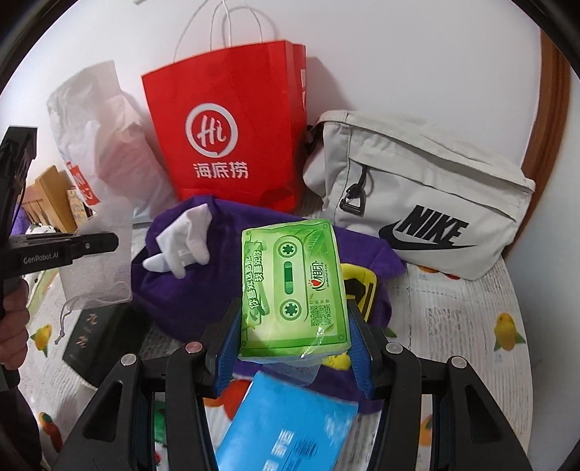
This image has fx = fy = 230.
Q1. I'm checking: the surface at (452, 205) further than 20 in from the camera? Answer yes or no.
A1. No.

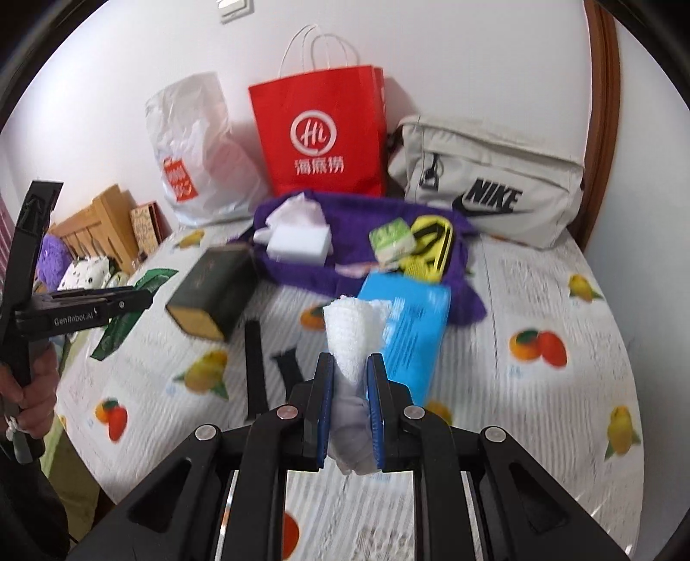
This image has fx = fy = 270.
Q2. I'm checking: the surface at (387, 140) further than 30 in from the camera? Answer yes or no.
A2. No.

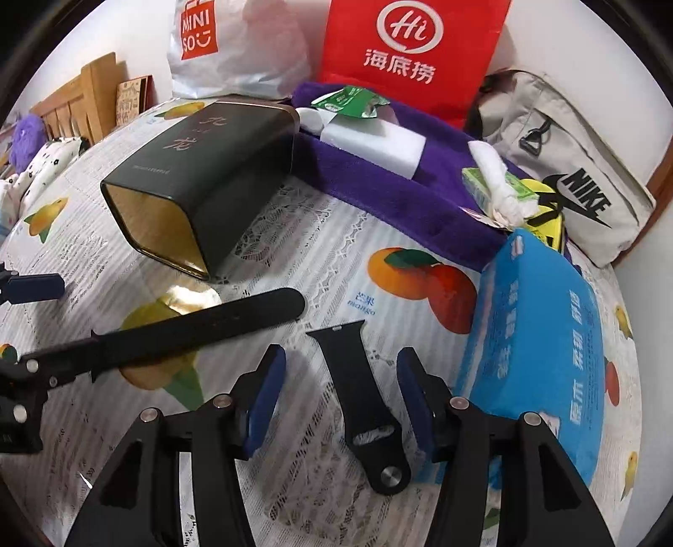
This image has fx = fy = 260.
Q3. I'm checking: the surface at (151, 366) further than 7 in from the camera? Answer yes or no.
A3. No.

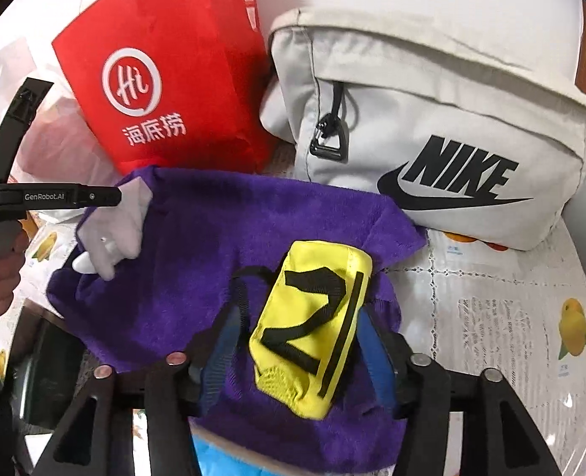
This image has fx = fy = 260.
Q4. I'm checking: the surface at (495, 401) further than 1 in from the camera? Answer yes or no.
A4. Yes.

